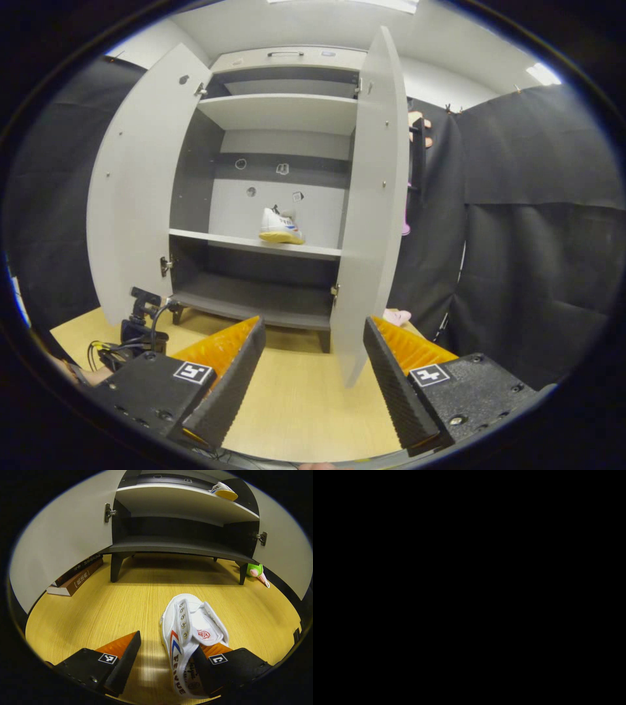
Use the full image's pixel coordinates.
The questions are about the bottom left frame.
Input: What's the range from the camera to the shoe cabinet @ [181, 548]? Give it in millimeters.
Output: 221
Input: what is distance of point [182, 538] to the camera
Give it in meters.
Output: 0.361
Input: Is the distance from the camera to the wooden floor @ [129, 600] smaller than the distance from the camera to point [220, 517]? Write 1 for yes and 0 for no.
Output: 1
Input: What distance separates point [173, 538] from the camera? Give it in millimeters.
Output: 339
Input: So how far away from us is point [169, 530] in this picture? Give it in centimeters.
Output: 40.8
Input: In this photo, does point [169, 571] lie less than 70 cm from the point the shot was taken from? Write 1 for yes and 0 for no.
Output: 1
